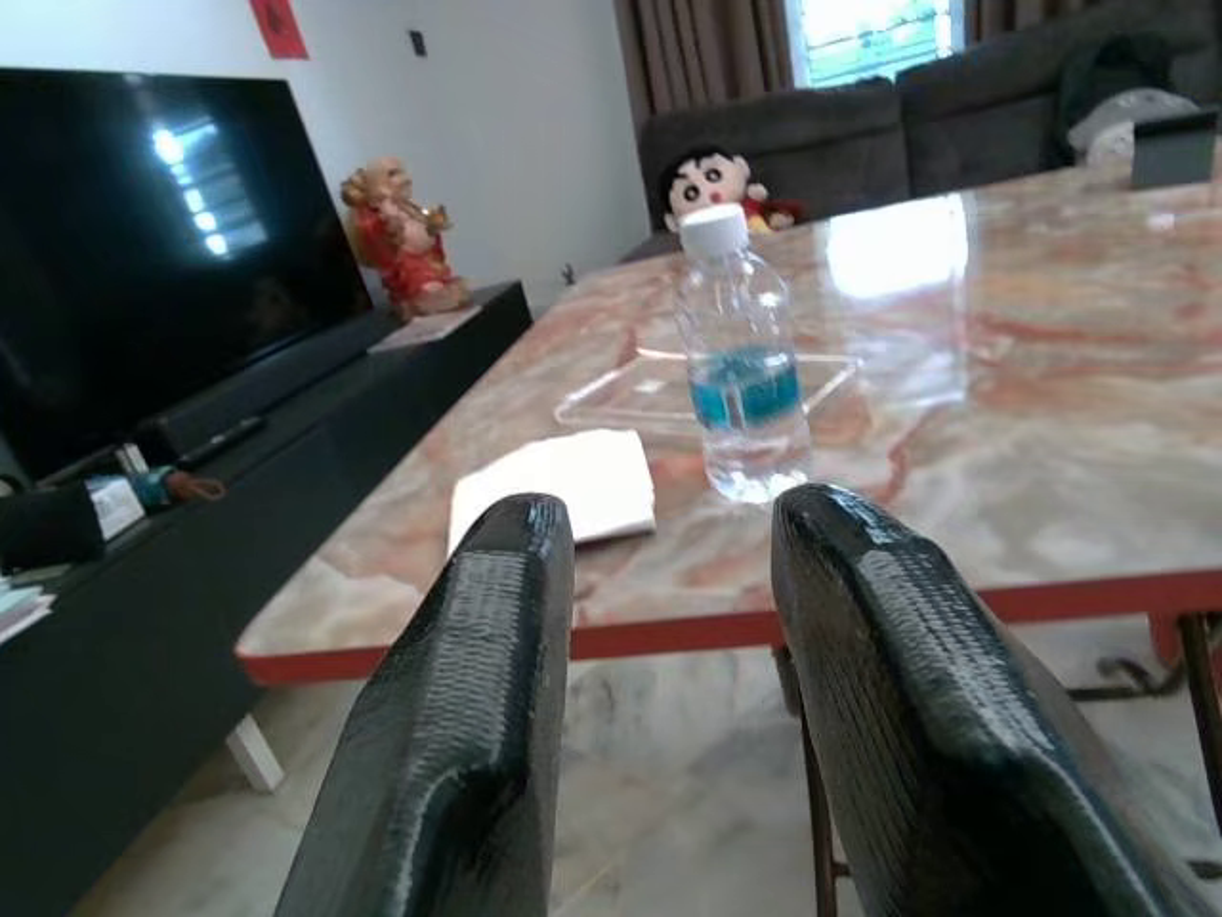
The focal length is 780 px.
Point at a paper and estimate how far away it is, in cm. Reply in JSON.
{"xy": [596, 469], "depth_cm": 42.4}
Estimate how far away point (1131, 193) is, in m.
0.811
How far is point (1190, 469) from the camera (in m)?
0.323
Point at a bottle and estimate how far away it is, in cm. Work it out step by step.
Pixel: (732, 304)
Endpoints: (716, 205), (762, 501)
Apparent size = sqrt((762 - 716)^2 + (501 - 205)^2) = 300 px
Real size ≈ 14.0 cm
Depth = focal length * real size / apparent size = 780 * 14.0 / 300 = 36.4 cm
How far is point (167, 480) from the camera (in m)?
1.143
